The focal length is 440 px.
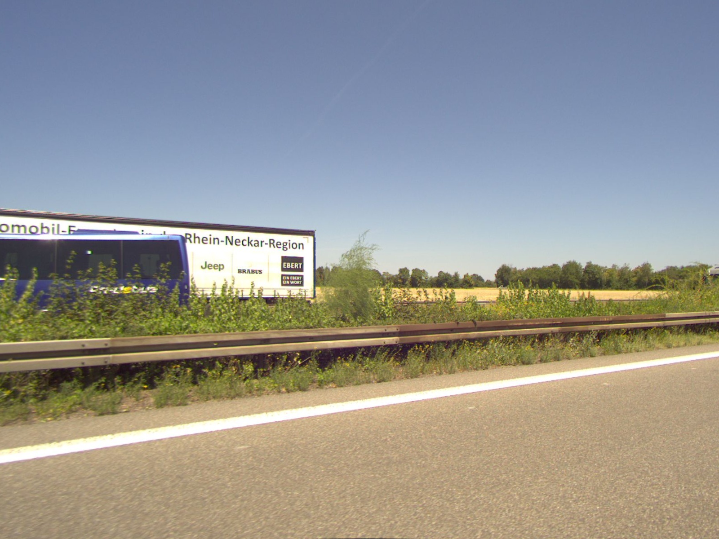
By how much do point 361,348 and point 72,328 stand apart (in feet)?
15.2

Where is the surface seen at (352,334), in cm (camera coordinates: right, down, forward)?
(-11, 96, 679)

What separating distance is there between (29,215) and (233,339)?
44.8 ft

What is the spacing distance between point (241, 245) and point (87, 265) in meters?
8.17

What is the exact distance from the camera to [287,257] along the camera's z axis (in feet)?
64.7

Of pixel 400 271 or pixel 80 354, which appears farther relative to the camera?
pixel 400 271

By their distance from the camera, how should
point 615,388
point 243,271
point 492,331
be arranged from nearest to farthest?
1. point 615,388
2. point 492,331
3. point 243,271

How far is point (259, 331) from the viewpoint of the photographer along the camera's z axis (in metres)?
5.96

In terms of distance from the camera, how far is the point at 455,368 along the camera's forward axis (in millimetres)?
6957

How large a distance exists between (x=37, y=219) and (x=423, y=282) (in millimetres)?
14080

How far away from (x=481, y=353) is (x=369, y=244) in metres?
2.73

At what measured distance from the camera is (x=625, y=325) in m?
10.8

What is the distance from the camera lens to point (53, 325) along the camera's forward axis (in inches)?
215

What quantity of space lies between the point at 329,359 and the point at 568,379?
3543 mm

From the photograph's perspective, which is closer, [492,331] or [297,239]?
[492,331]

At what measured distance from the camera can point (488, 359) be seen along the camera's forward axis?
735 cm

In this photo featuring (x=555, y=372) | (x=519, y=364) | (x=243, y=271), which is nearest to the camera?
(x=555, y=372)

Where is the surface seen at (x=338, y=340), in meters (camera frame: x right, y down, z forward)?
(-0.31, 1.01, 6.55)

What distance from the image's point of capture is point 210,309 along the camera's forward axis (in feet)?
22.9

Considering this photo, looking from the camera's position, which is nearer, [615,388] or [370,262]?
[615,388]

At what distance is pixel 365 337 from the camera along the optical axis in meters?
6.80

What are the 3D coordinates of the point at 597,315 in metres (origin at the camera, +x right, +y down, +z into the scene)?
(5.29, 0.98, 9.71)

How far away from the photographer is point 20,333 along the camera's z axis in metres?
5.23
